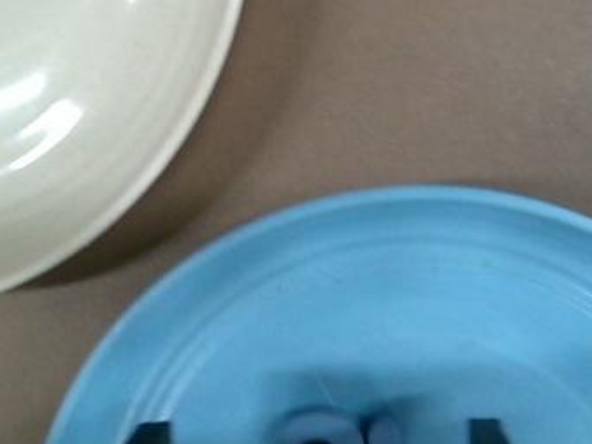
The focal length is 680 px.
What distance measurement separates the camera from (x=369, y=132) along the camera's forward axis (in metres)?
0.185

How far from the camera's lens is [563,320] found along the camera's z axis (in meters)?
0.172

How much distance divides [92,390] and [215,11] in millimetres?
101

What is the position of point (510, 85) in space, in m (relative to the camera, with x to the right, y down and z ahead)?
(0.058, -0.037, 0.178)

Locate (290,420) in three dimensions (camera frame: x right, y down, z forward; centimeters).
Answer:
(-0.1, 5.3, 18.5)

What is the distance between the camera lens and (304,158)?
18.9 cm

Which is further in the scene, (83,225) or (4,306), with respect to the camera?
(4,306)

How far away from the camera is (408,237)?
17.1 cm

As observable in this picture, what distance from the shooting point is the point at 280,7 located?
18.6 cm

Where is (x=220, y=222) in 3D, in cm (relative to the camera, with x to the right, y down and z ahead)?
(-2.1, 0.0, 19.4)

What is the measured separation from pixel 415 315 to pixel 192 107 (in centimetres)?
7.8

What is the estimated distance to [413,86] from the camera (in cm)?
18.2

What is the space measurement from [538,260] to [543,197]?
0.075 feet

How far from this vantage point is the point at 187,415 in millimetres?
190

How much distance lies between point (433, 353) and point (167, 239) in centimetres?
8.0

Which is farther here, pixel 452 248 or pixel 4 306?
pixel 4 306

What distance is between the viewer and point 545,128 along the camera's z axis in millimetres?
178

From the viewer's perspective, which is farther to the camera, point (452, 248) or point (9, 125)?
point (9, 125)

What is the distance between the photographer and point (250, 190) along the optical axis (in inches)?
7.55

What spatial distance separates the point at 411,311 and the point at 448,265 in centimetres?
1.7

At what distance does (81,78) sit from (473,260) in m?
0.116
